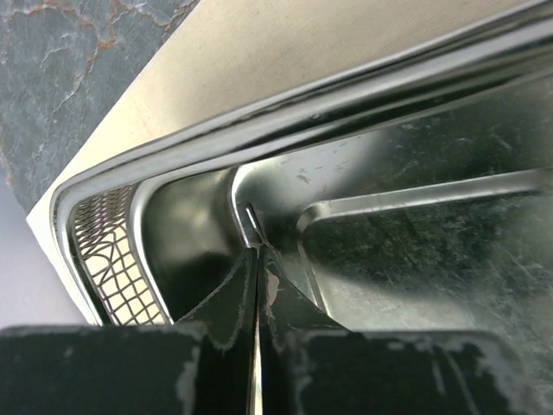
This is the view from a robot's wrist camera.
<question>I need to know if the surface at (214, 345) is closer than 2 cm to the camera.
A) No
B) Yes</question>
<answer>A) No</answer>
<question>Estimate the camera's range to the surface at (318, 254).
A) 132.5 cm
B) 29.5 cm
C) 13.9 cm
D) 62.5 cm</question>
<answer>C) 13.9 cm</answer>
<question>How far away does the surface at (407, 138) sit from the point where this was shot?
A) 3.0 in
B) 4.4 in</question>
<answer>B) 4.4 in</answer>
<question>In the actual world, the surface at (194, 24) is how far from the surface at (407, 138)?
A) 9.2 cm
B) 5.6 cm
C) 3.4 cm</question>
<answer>A) 9.2 cm</answer>
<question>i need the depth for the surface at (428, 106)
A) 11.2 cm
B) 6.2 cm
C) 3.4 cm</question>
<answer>B) 6.2 cm</answer>
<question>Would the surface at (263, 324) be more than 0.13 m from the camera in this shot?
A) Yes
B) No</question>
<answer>B) No</answer>
